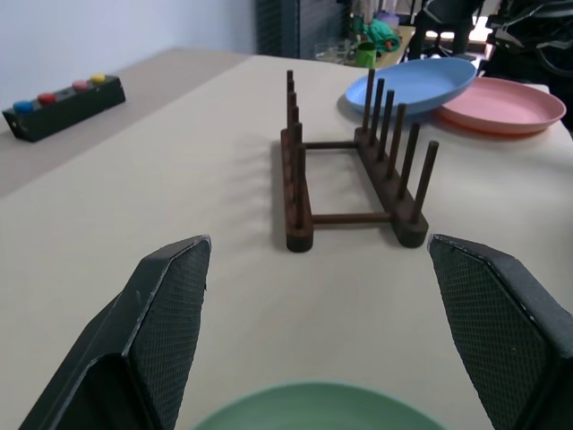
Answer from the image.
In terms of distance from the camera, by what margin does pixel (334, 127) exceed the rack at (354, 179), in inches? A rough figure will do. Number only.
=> 4
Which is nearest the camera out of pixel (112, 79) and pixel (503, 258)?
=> pixel (503, 258)
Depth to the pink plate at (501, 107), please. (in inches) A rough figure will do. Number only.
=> 22
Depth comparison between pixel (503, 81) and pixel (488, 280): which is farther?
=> pixel (503, 81)
